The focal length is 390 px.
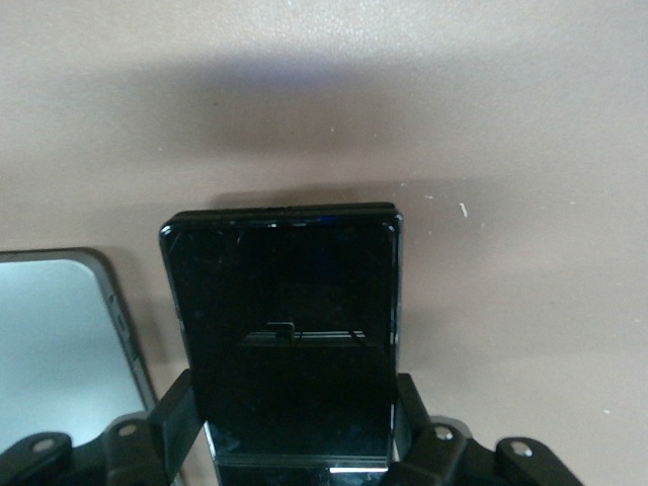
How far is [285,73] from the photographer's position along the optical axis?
0.13 meters

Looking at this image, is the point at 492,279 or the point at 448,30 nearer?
the point at 448,30

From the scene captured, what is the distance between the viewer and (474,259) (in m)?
0.16

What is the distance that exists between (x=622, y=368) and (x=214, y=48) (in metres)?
0.22

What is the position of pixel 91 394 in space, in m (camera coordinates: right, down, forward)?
(-0.106, 0.068, 0.175)

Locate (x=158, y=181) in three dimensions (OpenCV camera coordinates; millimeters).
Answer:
(-62, -23, 144)

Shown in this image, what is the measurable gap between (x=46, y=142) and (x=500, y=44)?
0.16 meters

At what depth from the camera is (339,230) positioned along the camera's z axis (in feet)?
0.37

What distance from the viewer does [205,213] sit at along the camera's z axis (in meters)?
0.12

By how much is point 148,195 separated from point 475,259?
12.9cm

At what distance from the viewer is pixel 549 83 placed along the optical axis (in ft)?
0.42

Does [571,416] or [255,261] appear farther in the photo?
[571,416]

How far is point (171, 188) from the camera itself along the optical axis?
5.70 inches

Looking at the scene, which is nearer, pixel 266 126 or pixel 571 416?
pixel 266 126

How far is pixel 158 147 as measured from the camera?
0.454ft

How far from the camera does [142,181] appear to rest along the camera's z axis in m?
0.14

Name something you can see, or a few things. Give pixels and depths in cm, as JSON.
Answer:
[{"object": "black phone", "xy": [295, 324], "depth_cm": 12.5}]

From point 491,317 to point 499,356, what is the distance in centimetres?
2.3
